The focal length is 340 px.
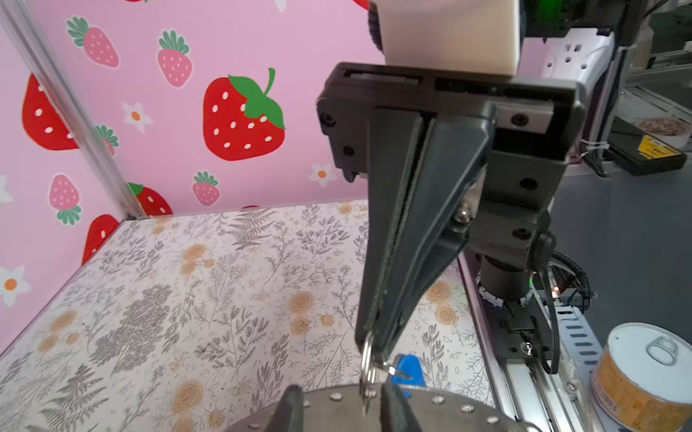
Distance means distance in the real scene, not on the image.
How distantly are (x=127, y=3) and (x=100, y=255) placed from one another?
448 mm

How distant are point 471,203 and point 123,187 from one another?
864 mm

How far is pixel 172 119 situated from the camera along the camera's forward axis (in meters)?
0.690

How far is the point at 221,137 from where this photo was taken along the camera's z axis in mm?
705

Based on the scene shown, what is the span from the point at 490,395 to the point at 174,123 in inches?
27.84

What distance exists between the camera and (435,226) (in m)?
0.113

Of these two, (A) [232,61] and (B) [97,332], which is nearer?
(B) [97,332]

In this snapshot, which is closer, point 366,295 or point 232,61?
point 366,295

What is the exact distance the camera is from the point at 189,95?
2.156ft

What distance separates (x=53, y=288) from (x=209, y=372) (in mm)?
421

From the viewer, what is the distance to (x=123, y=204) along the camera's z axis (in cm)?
80.2

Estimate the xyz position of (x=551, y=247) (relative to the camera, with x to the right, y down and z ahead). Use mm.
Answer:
(229, 33, 379)

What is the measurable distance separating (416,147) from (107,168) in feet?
2.759

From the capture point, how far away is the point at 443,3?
0.290 feet

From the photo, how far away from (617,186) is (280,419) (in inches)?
28.60

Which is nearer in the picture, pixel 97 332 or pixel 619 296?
pixel 619 296

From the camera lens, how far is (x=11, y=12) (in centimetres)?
57.5

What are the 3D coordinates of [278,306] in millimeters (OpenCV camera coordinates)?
(-103, 129, 517)

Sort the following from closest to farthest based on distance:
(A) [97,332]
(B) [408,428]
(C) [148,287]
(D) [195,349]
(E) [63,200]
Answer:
(B) [408,428]
(D) [195,349]
(A) [97,332]
(C) [148,287]
(E) [63,200]

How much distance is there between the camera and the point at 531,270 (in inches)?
16.97

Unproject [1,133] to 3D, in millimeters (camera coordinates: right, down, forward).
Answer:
(-590, -134, 573)

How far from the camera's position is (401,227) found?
0.375ft

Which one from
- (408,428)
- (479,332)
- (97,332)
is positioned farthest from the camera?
(97,332)
